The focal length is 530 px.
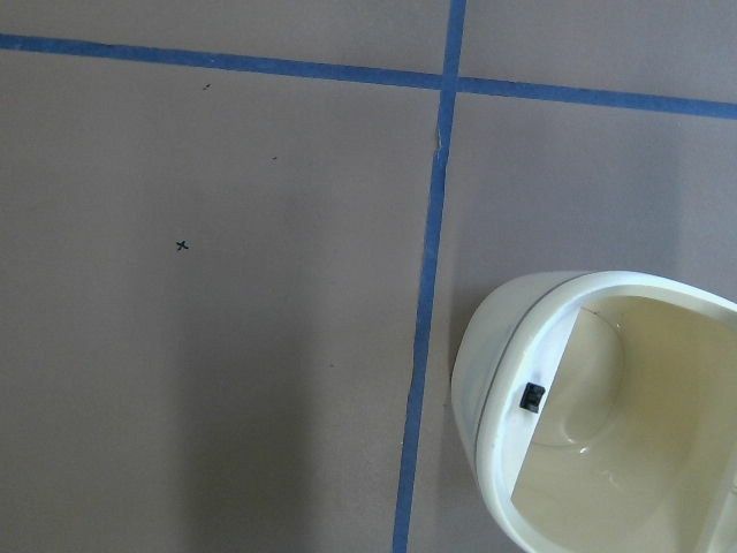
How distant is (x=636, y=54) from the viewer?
35.2cm

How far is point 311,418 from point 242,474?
0.061 meters

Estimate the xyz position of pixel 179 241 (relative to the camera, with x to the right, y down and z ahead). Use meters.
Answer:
(-0.128, -0.022, 0.358)

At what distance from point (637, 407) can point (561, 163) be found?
0.547 ft

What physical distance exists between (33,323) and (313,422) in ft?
0.662

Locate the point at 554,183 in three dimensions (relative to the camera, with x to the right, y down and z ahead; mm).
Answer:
(123, -61, 356)

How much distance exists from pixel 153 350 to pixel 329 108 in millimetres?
202

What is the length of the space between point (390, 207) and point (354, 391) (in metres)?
0.127

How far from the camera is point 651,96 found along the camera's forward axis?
1.158 feet

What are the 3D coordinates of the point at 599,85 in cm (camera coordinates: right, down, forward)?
(15.2, -12.5, 35.3)

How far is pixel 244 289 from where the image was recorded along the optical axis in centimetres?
36.0

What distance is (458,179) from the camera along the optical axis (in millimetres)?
356

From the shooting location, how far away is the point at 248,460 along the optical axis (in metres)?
0.365

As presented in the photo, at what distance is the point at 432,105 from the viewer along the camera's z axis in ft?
1.160

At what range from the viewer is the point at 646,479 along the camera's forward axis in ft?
1.028

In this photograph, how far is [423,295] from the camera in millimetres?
359

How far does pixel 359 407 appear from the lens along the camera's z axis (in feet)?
1.190

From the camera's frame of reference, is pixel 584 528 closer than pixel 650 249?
Yes

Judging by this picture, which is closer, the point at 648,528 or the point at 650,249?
the point at 648,528

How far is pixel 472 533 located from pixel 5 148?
1.349 feet

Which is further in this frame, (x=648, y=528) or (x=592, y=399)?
(x=592, y=399)
